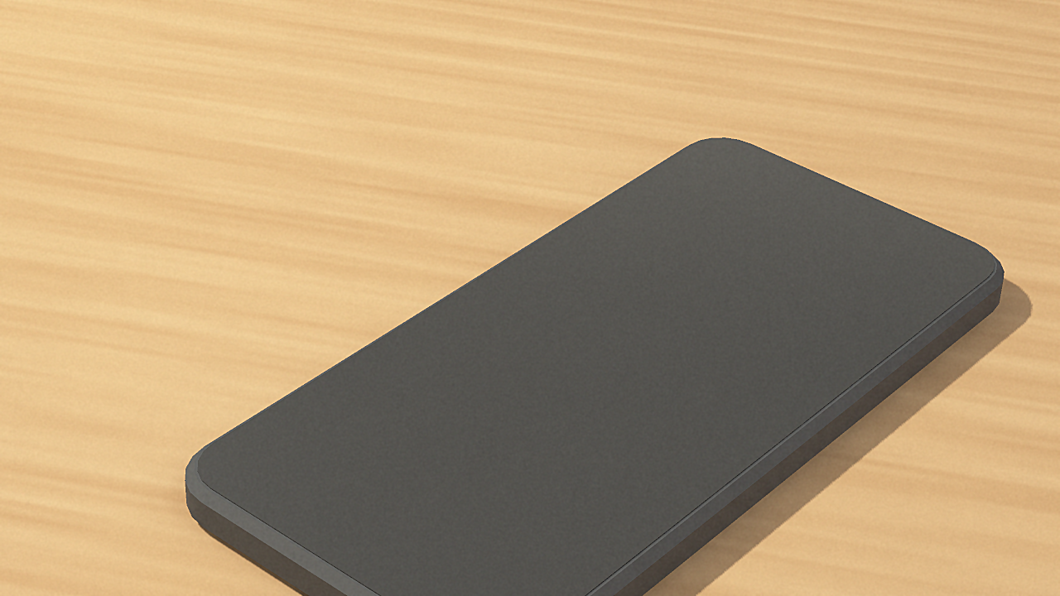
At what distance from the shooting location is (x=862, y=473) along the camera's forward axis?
37.5cm

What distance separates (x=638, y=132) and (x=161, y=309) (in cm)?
10.9

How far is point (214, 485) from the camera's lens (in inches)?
13.96

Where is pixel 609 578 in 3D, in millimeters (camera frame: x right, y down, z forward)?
(12, 41, 340)

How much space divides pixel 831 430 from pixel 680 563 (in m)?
0.041

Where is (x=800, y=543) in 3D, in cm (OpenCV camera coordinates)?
(4.2, 3.8, 36.0)

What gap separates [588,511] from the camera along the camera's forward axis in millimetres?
352

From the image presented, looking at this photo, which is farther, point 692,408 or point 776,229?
point 776,229

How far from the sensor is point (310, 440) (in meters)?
0.364

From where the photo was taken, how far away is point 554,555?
34.4 cm

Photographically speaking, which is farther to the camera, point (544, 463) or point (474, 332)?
point (474, 332)

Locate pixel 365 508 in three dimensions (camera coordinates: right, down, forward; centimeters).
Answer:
(-2.5, 3.2, 35.1)

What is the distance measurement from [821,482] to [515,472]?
0.169ft

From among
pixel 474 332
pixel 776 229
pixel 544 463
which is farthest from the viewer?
pixel 776 229

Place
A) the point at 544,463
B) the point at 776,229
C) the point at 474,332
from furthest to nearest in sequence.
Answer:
the point at 776,229
the point at 474,332
the point at 544,463

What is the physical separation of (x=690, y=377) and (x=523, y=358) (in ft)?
0.092

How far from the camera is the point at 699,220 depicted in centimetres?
42.0

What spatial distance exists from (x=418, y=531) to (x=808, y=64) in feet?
0.590

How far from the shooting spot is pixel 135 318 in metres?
0.404

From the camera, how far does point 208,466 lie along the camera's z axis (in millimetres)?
358

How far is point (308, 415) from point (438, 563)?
4.1 cm

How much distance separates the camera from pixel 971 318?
1.327ft
